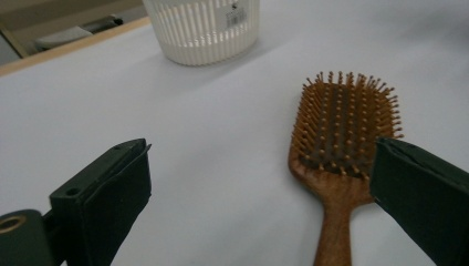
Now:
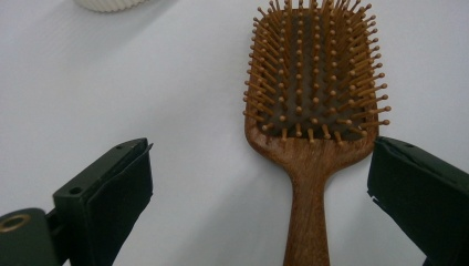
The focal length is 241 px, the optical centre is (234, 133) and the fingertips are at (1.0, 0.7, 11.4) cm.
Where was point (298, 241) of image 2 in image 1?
[326, 250]
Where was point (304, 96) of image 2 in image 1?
[339, 142]
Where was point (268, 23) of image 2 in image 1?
[315, 88]
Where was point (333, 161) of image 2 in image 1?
[359, 194]
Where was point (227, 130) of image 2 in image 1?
[270, 161]
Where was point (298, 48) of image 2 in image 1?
[337, 106]
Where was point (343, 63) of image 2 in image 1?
[372, 121]
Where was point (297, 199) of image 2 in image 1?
[328, 218]
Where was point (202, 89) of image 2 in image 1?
[255, 128]
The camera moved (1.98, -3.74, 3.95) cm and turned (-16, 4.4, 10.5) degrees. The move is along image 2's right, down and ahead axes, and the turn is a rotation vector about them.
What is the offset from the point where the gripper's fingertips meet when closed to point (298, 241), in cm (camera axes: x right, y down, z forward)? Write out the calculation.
In image 1: (326, 250)
Lens distortion: small
With the camera's turn undone = (326, 250) rotated by (16, -4.4, -10.5) degrees = (311, 159)
Disparity in y = 159 − 241 = -82 px
Pixels from centre = 159 − 133 = 26 px
Depth = (focal length × move down − pixels from centre × move ahead) ÷ disparity = (241 × (-3.74) − 26 × 3.95) ÷ (-82) = (-901.34 − 102.7) ÷ (-82) = -1004.04 ÷ (-82) = 12.2 cm
Right of the camera = (x − centre x) × depth ÷ focal length = (298 − 234) × 12.2 ÷ 241 = 3.2 cm
Down from the camera = (y − centre y) × depth ÷ focal length = (241 − 133) × 12.2 ÷ 241 = 5.5 cm
Offset = (right, down, depth) − fingertips = (3.2, 5.5, 12.2) − (1.0, 0.7, 11.4) = (2.2, 4.8, 0.8) cm
Would the fingertips close on that exact spot? no
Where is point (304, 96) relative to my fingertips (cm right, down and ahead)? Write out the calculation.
In image 1: (339, 142)
Lens distortion: small
With the camera's turn undone = (339, 142) rotated by (16, -4.4, -10.5) degrees = (315, 56)
Disparity in y = 56 − 96 = -40 px
Pixels from centre = 56 − 133 = -77 px
Depth = (focal length × move down − pixels from centre × move ahead) ÷ disparity = (241 × (-3.74) − (-77) × 3.95) ÷ (-40) = (-901.34 − (-304.15)) ÷ (-40) = -597.19 ÷ (-40) = 14.9 cm
Right of the camera = (x − centre x) × depth ÷ focal length = (304 − 234) × 14.9 ÷ 241 = 4.3 cm
Down from the camera = (y − centre y) × depth ÷ focal length = (96 − 133) × 14.9 ÷ 241 = -2.3 cm
Offset = (right, down, depth) − fingertips = (4.3, -2.3, 14.9) − (1.0, 0.7, 11.4) = (3.3, -3.0, 3.5) cm
Would the fingertips close on that exact spot? no
